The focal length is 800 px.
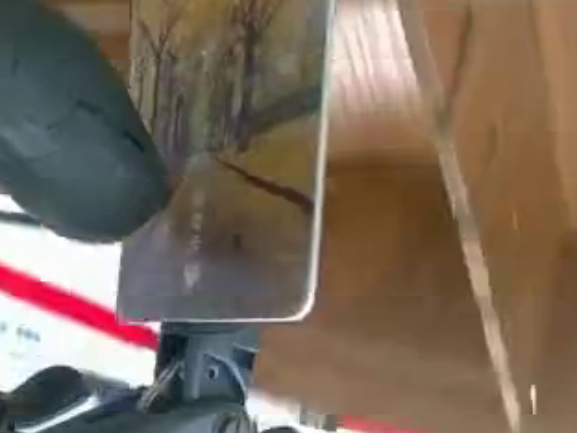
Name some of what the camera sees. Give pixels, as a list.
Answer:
- card [232, 69]

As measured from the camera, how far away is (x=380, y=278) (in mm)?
278

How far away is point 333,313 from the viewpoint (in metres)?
0.282

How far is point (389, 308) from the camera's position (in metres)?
0.273

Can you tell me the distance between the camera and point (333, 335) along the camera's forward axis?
0.279 m

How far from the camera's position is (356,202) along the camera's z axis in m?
0.290

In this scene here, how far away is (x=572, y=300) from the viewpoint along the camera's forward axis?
26.1cm
